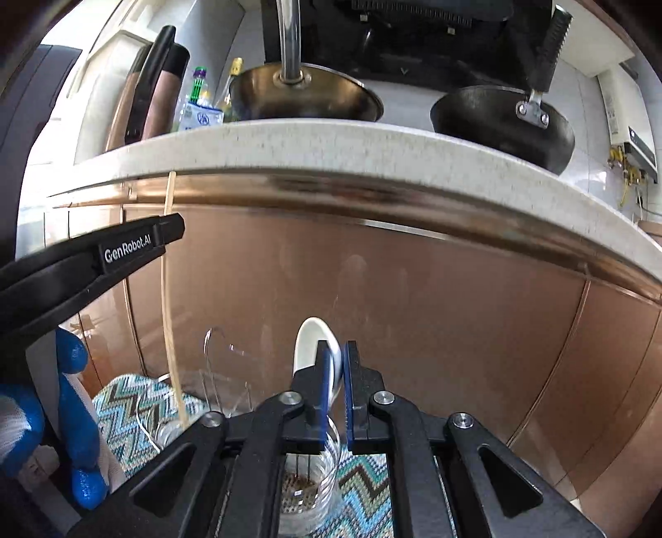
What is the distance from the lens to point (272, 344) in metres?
0.252

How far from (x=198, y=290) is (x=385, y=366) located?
0.699 feet

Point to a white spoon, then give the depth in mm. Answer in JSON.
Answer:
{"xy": [309, 338], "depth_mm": 132}

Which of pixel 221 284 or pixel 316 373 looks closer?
pixel 316 373

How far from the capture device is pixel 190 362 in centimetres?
28.6

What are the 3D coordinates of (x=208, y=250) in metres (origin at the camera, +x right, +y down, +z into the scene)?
(-0.130, -0.032, 0.235)

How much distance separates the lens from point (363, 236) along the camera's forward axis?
20.7cm

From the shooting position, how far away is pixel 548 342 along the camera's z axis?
0.665ft

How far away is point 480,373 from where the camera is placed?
0.736 ft

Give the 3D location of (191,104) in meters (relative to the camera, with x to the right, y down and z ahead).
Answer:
(-0.323, -0.394, 0.396)

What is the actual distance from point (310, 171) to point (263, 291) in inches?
4.65

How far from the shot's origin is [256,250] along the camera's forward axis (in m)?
0.226

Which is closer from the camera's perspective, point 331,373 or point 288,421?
point 288,421

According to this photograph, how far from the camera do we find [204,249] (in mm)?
235

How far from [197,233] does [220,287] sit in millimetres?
62

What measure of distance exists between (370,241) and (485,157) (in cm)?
12.3

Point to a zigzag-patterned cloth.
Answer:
(125, 397)

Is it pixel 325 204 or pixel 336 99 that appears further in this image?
pixel 336 99

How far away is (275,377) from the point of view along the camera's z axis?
0.265 metres
